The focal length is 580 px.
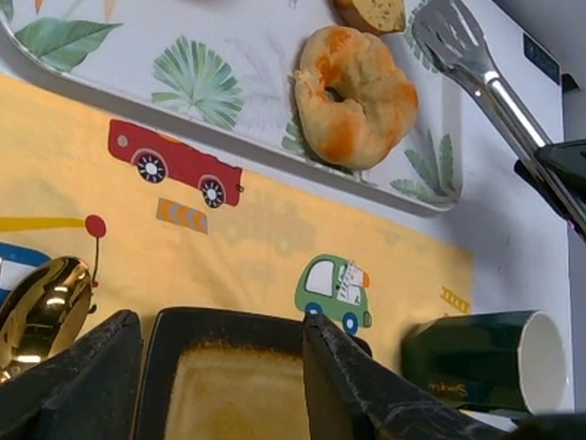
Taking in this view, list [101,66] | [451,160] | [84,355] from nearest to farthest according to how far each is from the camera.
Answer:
[84,355]
[101,66]
[451,160]

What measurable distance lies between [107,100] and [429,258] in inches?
13.39

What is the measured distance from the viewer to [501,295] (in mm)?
645

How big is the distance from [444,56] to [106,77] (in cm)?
28.9

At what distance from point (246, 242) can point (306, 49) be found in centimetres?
15.8

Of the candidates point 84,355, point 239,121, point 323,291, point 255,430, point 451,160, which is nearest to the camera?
point 84,355

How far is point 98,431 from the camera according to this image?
0.102 metres

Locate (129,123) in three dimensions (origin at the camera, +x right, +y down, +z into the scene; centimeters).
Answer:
(-10.0, -5.9, 34.9)

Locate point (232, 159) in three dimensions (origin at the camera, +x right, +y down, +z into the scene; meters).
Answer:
(-0.043, -0.042, 0.404)

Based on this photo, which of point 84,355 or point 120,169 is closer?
point 84,355

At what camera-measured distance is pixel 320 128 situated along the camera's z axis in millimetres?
438

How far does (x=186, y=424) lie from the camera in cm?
33.7

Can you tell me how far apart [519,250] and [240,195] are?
1.363ft

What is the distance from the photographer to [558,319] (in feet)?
2.438

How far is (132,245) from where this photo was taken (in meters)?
0.337

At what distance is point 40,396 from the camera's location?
0.084 meters

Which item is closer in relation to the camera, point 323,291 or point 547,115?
point 323,291

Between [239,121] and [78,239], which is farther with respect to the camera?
[239,121]

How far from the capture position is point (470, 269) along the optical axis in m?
0.606

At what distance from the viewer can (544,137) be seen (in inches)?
19.32

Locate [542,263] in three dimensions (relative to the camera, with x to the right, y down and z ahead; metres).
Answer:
(0.304, 0.054, 0.729)

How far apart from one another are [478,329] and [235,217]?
0.695 feet

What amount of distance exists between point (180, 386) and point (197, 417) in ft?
0.080
